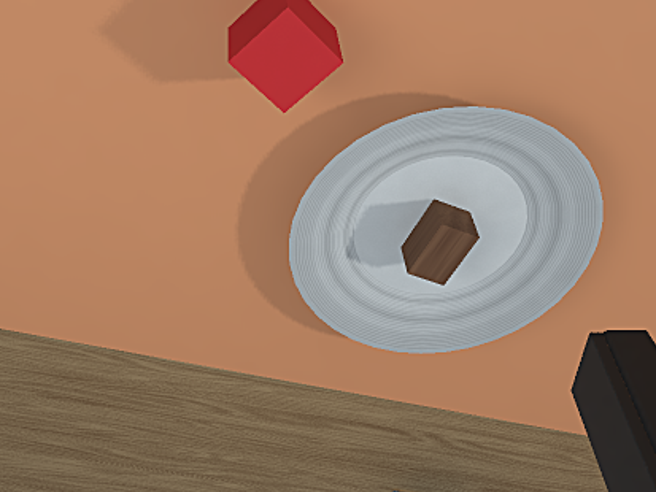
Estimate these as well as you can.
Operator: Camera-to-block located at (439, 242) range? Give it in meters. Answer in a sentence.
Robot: The camera is 0.479 meters from the block located at (439, 242).
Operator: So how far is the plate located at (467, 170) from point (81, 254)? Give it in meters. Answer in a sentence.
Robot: I'd say 0.232 meters.
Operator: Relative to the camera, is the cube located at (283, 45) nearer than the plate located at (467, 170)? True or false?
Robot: True.
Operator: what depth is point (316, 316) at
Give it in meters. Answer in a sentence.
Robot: I'd say 0.547 meters.
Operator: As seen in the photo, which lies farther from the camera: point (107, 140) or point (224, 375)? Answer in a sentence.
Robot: It would be point (224, 375).
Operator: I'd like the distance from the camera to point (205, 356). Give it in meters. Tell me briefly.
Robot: Approximately 0.562 meters.
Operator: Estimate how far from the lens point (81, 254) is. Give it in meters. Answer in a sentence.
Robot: Its depth is about 0.499 meters.
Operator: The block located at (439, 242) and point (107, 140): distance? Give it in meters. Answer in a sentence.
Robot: They're about 0.193 meters apart.
